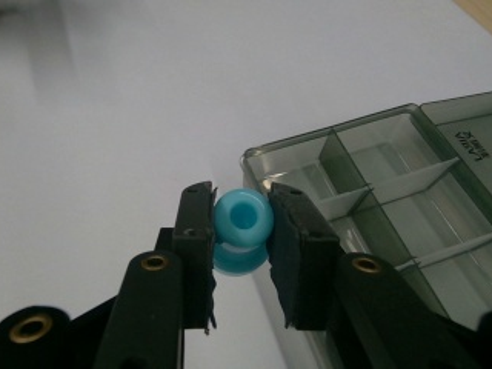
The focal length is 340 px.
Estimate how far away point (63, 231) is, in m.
0.243
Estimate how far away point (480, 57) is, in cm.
30.5
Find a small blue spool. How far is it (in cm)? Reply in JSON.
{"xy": [242, 208], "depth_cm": 9.6}
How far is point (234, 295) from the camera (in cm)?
21.4
